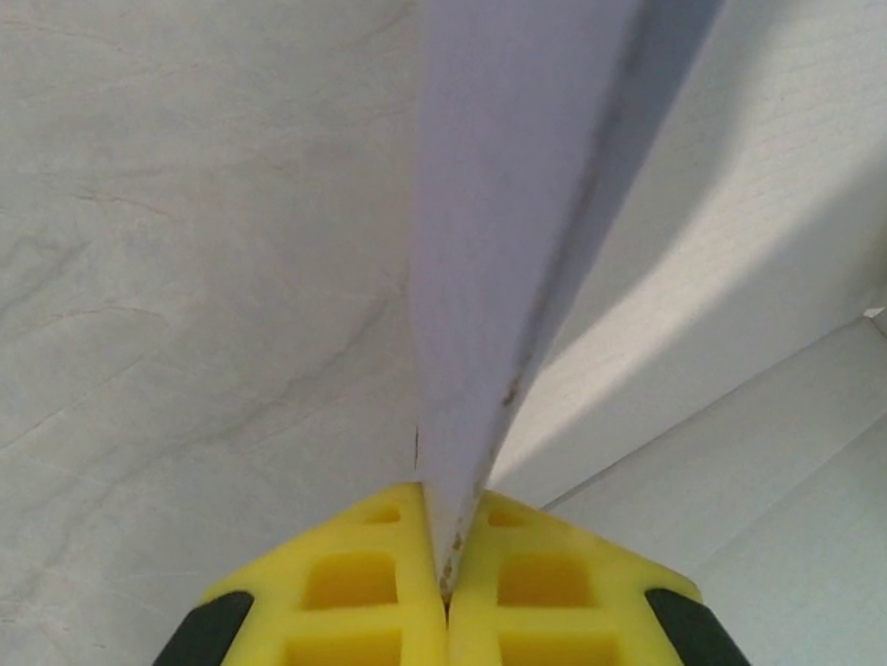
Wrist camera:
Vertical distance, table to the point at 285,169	0.0 inches
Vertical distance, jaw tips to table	7.8 inches
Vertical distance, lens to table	11.7 inches
